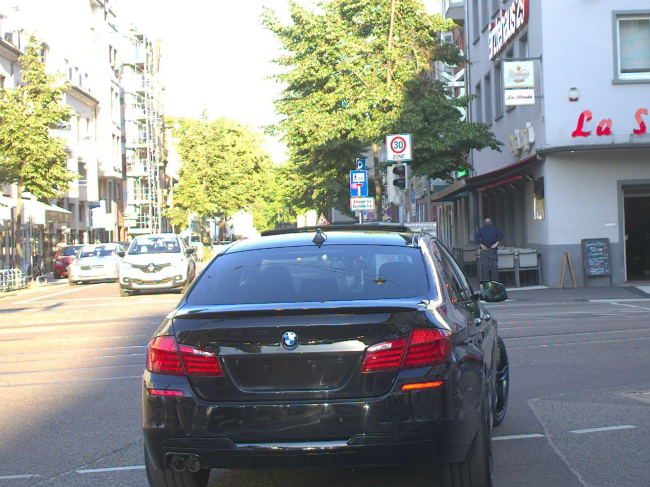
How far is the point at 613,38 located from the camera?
127 ft

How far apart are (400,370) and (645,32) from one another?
32.6 metres

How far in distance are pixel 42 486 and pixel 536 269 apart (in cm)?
3543

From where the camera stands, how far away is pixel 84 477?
400 inches

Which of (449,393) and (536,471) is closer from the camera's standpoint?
(449,393)

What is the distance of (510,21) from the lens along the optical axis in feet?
163

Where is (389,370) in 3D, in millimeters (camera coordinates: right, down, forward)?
(313, 610, 8072)

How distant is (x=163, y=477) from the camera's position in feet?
29.3

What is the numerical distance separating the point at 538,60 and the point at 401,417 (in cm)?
3175

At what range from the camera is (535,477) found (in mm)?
9881

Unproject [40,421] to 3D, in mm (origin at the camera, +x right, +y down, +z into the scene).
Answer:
(-2187, 1360, 12852)

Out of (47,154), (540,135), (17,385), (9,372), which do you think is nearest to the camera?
(17,385)

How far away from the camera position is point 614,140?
127ft

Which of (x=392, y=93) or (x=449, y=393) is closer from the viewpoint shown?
(x=449, y=393)

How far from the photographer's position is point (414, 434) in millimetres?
7970

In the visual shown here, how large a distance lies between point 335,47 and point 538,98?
18.7 ft

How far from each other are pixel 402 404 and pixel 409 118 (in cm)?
3236

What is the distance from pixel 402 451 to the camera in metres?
8.04

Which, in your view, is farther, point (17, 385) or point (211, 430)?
point (17, 385)

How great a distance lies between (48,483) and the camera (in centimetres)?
999

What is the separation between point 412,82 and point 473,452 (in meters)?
34.9

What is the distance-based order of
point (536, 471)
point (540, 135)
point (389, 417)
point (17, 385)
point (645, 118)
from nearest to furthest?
point (389, 417)
point (536, 471)
point (17, 385)
point (645, 118)
point (540, 135)

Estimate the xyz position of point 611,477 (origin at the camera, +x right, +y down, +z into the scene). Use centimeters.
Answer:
(168, 136, 975)
